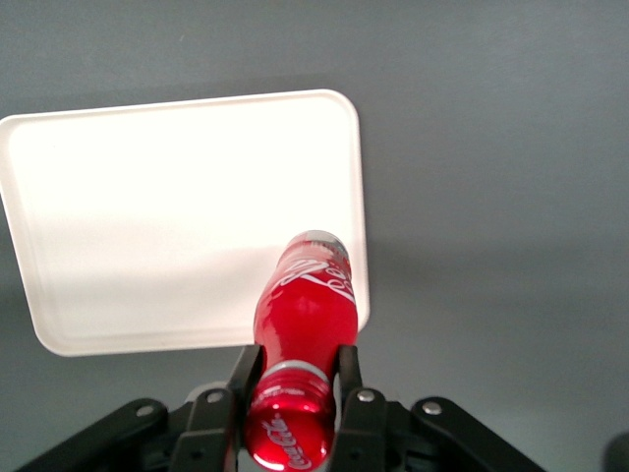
**Question:** How far from the camera would you say pixel (578, 24) is?
**Answer:** about 37.2 cm

**Question:** Where in the image can you see the tray?
**Answer:** (177, 217)

**Question:** Tell me the distance from the viewpoint to pixel (527, 421).
**Answer:** about 46.2 cm

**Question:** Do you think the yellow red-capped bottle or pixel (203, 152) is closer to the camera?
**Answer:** not in this picture

**Question:** Estimate the distance from the camera to the coke bottle.
**Answer:** about 16.6 cm

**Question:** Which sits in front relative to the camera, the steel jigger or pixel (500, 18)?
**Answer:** not in view

